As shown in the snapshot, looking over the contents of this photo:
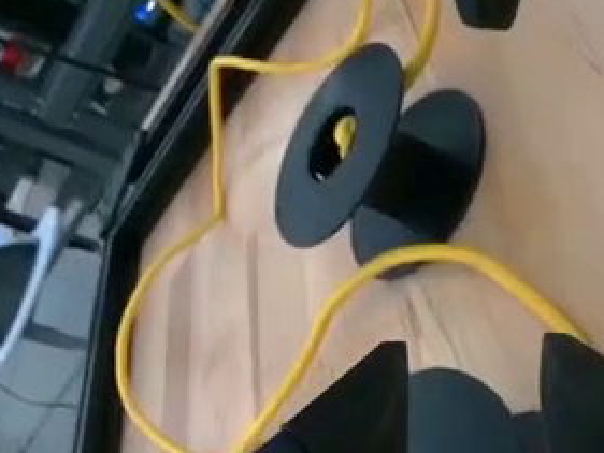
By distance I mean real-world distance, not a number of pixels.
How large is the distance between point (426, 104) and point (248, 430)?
136mm

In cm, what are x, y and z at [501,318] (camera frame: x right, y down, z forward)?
(5.0, 2.3, 16.9)

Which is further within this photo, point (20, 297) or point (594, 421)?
point (20, 297)

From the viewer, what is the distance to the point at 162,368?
377 mm

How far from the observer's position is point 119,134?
2.451 metres

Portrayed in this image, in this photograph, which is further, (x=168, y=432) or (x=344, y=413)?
(x=168, y=432)

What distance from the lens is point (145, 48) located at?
8.214 ft

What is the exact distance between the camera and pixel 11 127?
7.714ft

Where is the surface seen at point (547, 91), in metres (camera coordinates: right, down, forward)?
(0.067, -0.037, 0.184)

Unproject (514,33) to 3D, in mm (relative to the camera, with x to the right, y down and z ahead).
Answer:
(65, -60, 208)

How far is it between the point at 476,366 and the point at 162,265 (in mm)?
265

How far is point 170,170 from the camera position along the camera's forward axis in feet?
1.552

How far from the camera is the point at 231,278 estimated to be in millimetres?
337

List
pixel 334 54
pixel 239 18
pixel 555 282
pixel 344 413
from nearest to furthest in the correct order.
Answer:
pixel 344 413
pixel 555 282
pixel 334 54
pixel 239 18

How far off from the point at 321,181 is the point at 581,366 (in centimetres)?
13.7

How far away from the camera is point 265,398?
26.7 cm

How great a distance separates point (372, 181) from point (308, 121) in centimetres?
5.6

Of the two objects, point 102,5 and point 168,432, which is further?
point 102,5

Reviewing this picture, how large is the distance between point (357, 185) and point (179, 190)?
29.3 centimetres

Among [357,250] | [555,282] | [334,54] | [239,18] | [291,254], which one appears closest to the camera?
[555,282]

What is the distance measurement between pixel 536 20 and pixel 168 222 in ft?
1.024

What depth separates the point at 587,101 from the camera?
0.169 meters

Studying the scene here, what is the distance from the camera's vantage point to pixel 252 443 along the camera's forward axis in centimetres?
26.4
